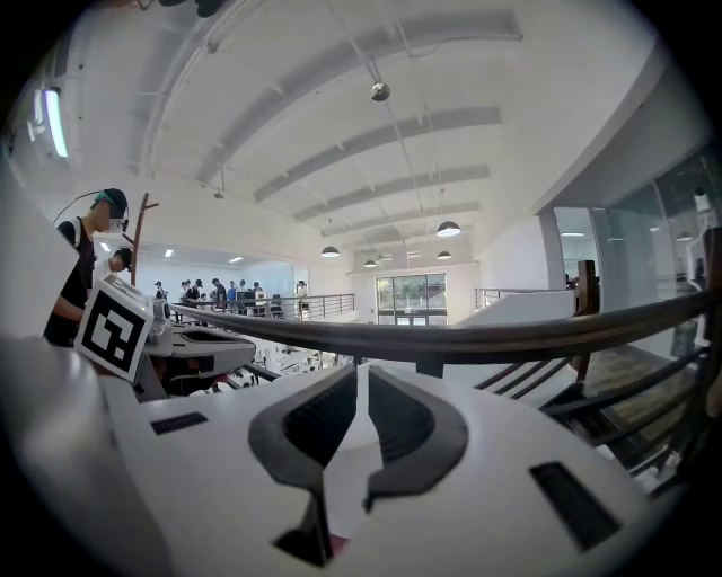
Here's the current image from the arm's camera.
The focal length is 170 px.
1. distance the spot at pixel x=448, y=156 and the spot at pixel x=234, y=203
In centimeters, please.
Approx. 514.0 cm.
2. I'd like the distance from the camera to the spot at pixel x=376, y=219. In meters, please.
Approx. 5.574 m.
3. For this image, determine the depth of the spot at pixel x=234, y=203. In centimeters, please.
Approx. 349.4 cm.
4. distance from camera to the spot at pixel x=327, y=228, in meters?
Approx. 6.114 m.
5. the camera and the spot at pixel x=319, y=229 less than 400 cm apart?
No.
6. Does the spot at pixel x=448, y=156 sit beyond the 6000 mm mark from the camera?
No.
